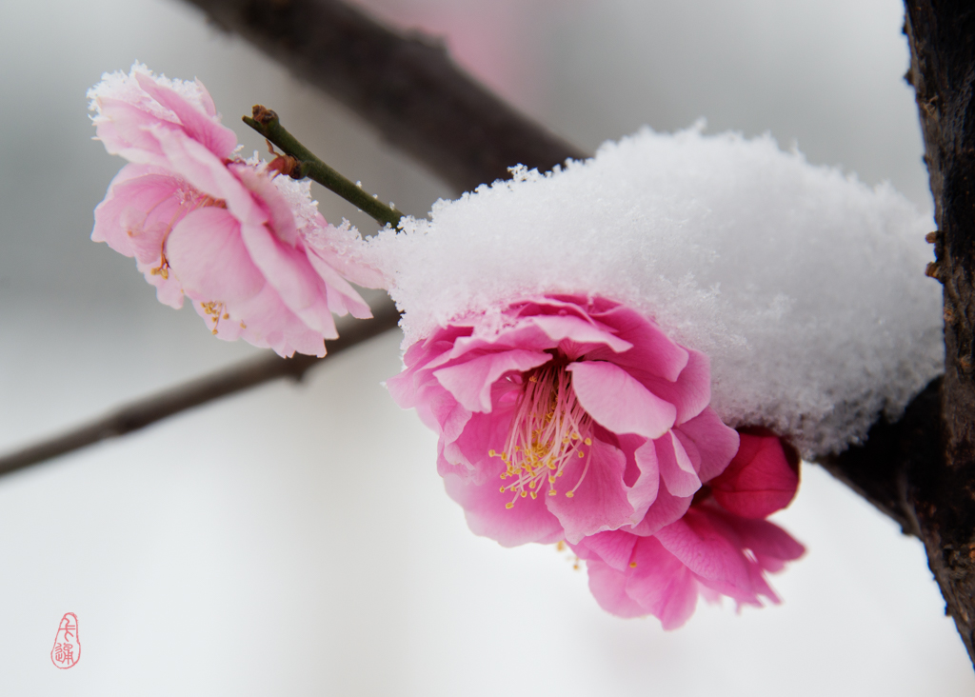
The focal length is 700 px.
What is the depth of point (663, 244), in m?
0.053
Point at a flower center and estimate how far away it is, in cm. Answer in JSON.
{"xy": [544, 434], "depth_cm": 5.7}
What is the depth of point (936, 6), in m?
0.050
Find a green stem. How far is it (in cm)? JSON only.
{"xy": [318, 167], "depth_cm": 5.1}
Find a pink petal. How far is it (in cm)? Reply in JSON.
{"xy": [499, 516], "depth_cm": 5.8}
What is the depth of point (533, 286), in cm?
4.9
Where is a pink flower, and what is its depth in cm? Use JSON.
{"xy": [566, 418], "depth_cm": 5.4}
